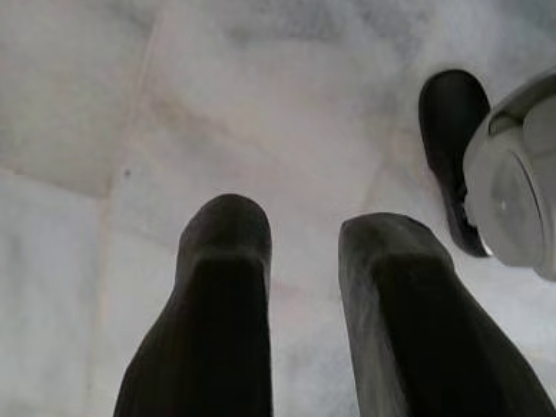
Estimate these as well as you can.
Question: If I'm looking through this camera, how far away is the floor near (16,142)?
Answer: 65.4 centimeters

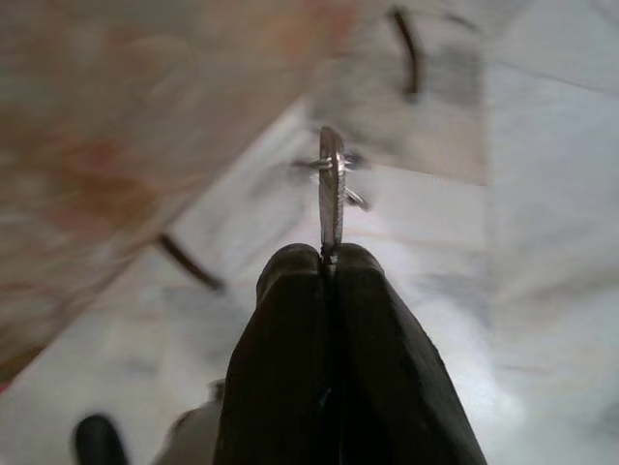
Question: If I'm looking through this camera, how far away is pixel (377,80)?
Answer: 77.9 centimeters

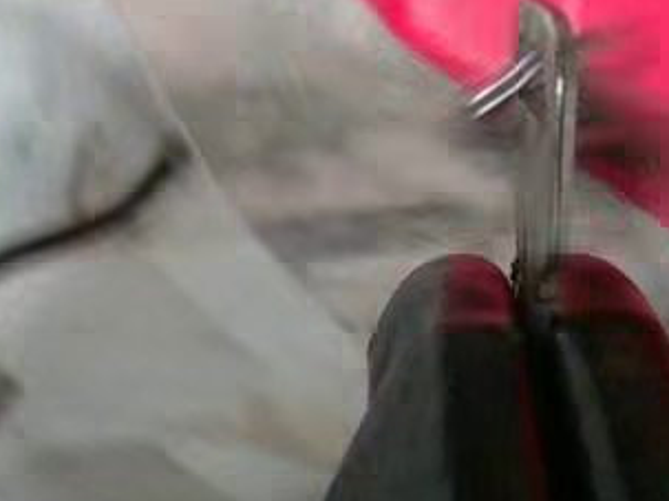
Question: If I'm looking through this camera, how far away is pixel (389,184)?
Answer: 79.3 centimeters

